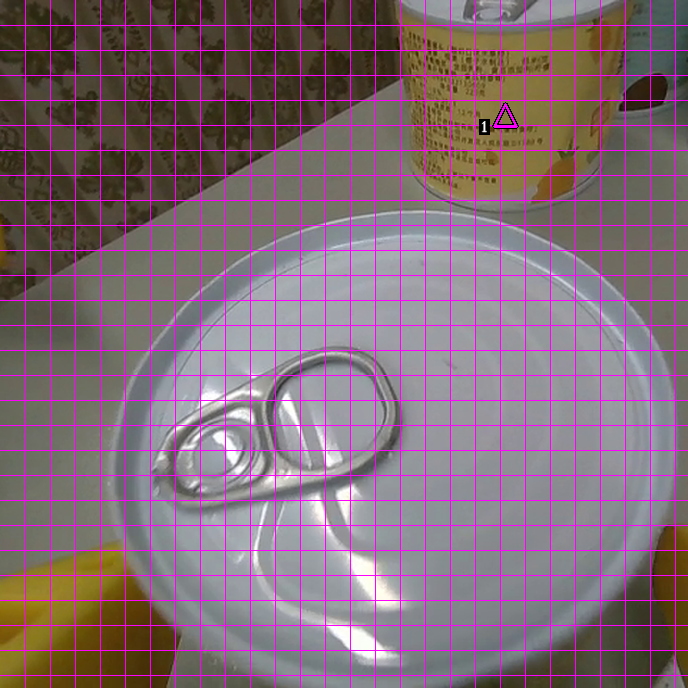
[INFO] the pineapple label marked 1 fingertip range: 5 inches.
